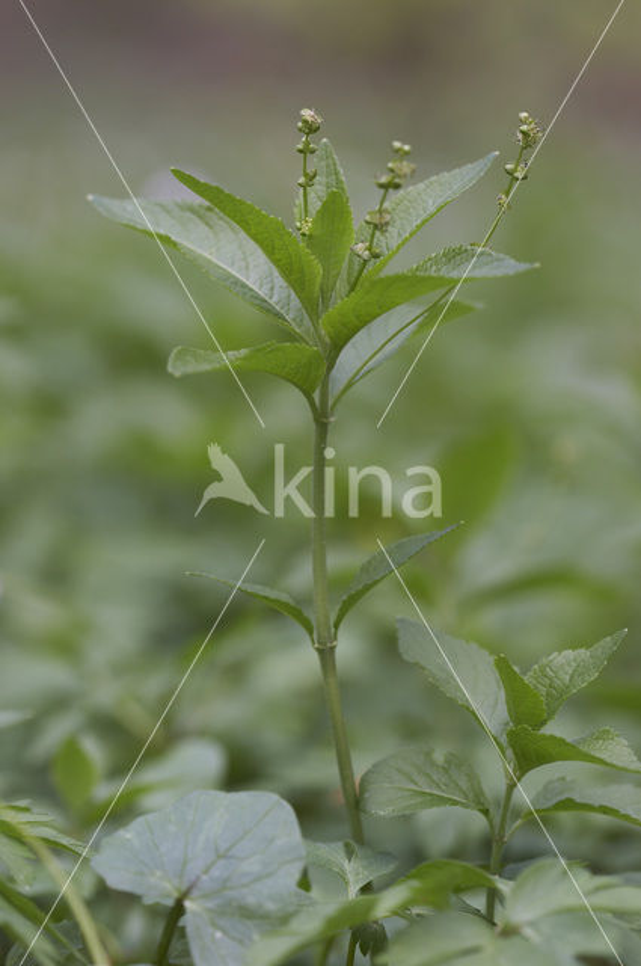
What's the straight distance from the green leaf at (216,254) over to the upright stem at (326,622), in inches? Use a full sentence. The estimated distance from the upright stem at (326,622) to the green leaf at (216,254) is 4.6 inches.
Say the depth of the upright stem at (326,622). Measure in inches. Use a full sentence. The z-distance from the camera to the upright stem at (326,622) is 19.0 inches.
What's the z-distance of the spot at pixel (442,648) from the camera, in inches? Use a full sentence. In this image, the depth of the spot at pixel (442,648) is roughly 19.7 inches.
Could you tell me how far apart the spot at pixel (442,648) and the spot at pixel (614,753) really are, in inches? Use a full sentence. The distance separating the spot at pixel (442,648) and the spot at pixel (614,753) is roughly 2.7 inches.
